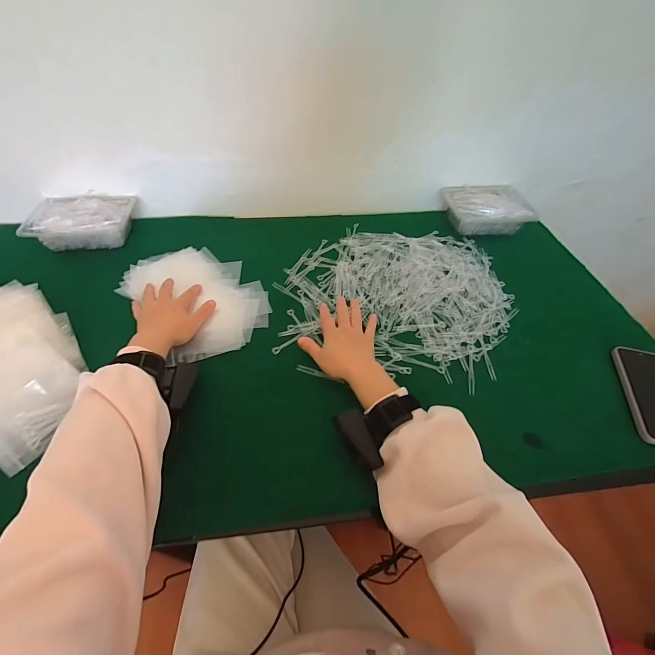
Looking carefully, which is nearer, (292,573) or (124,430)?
(124,430)

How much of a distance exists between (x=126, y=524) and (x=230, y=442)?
21.9 cm

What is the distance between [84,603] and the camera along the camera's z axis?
21.4cm

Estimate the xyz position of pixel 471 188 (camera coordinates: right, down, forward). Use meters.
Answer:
(0.320, -0.309, 0.738)

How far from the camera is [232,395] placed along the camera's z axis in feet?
1.66

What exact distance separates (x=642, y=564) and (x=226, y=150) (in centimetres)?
165.8

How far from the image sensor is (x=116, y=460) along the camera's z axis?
0.988 ft

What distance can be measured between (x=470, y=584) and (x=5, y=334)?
599 mm

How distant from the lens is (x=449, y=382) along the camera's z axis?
1.610 feet

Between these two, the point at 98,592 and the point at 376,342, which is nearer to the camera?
the point at 98,592

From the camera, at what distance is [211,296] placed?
56.6cm

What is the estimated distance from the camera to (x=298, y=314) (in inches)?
22.11

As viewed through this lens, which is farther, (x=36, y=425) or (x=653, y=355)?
(x=653, y=355)

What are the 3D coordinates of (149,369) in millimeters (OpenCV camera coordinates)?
(-214, 51, 399)

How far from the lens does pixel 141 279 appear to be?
0.58 metres

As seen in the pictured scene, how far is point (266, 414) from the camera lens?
1.679 ft

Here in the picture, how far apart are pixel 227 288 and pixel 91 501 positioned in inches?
14.86

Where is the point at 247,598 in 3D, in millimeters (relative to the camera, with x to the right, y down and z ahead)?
(-109, 371, 454)

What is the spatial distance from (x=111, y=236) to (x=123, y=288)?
0.459 feet

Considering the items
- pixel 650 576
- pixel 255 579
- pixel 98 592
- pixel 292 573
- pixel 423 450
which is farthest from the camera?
pixel 650 576

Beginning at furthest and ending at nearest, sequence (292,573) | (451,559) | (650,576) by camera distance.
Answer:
(650,576) > (292,573) > (451,559)

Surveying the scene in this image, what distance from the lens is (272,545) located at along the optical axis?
19.73 inches

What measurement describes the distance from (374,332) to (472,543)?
298 millimetres
